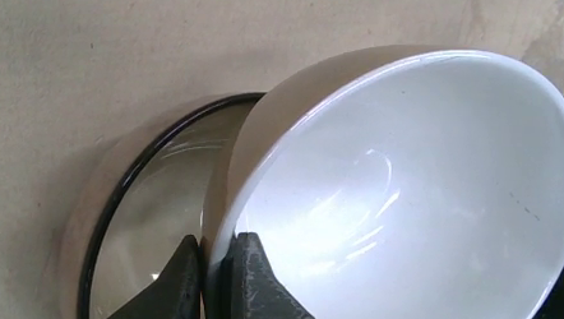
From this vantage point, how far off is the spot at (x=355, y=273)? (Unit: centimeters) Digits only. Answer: 18.1
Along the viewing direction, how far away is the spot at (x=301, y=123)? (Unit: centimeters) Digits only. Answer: 12.1
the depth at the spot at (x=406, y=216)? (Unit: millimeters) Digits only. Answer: 179
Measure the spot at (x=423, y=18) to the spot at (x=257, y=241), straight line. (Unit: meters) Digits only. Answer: 0.260
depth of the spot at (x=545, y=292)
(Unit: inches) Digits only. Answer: 6.9
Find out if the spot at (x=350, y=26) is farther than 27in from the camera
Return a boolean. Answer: False
